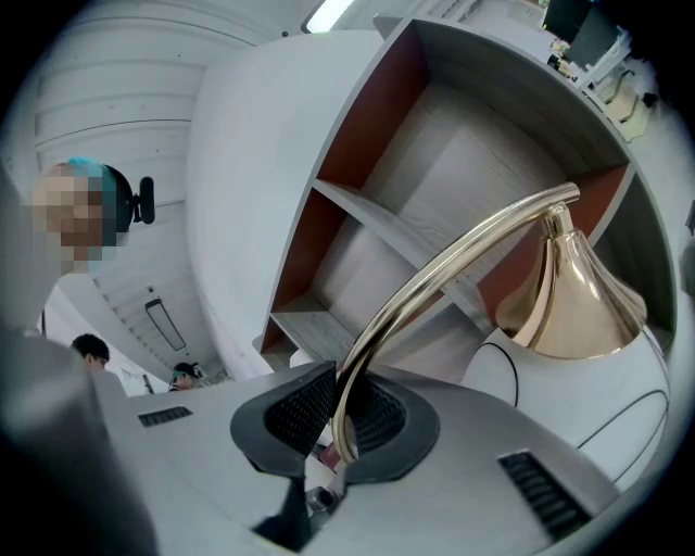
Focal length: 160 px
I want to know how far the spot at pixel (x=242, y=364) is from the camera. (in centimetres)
approximately 151.9 centimetres
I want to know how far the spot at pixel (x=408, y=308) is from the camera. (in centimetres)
approximately 7.4 centimetres
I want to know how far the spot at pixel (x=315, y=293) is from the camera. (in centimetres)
approximately 47.0 centimetres
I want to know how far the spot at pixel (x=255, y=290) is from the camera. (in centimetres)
approximately 67.7 centimetres
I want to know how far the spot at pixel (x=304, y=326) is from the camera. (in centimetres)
approximately 39.7 centimetres
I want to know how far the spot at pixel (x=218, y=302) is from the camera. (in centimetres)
approximately 116.0 centimetres
